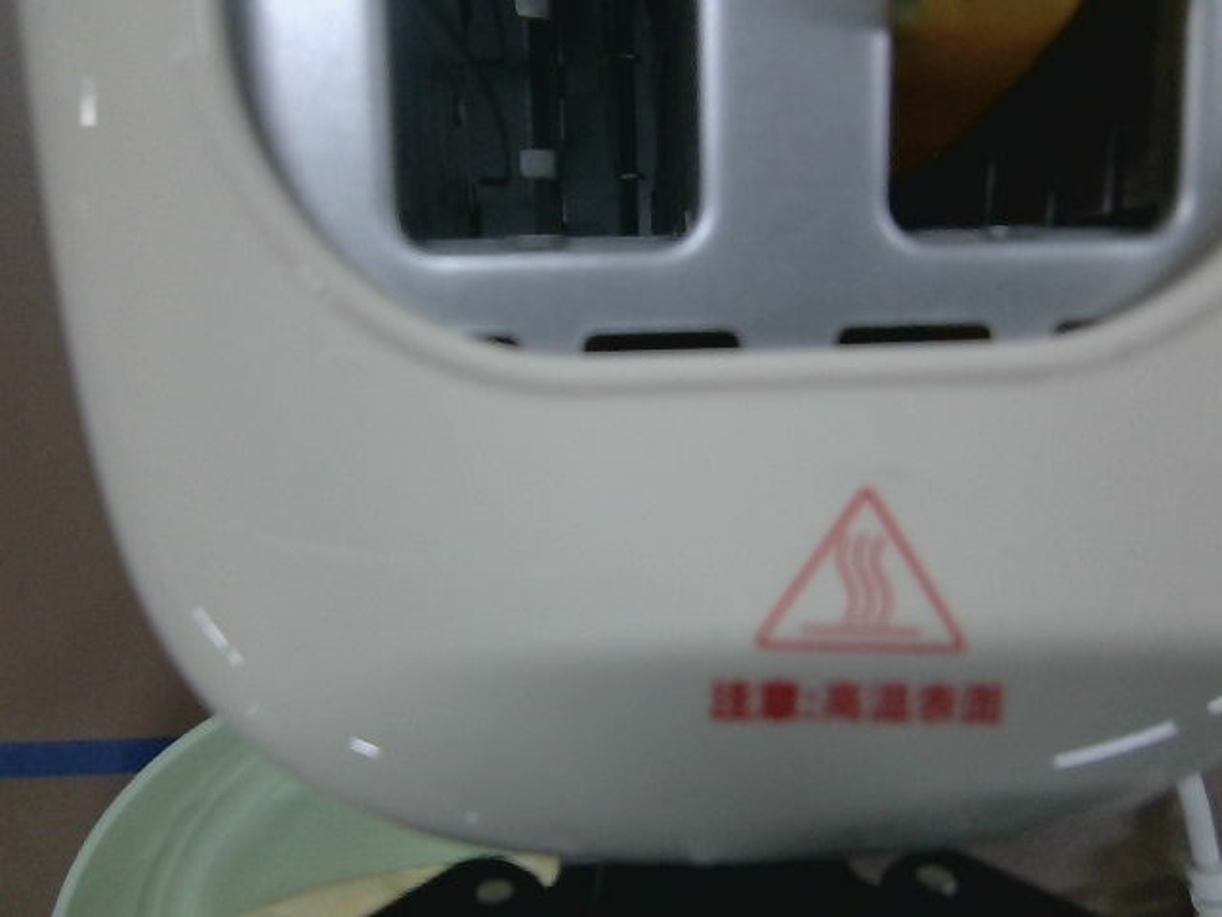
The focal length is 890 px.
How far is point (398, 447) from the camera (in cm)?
7.3
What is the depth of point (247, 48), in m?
0.071
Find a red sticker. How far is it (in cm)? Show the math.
Position in the image: (860, 572)
Edge pixels: (860, 491), (860, 652)
Apparent size = 652 - 491 = 161 px
Physical size ≈ 1.4 cm
Depth = focal length × physical size / apparent size = 890 × 1.4 / 161 = 7.7 cm
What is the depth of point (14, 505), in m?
0.228
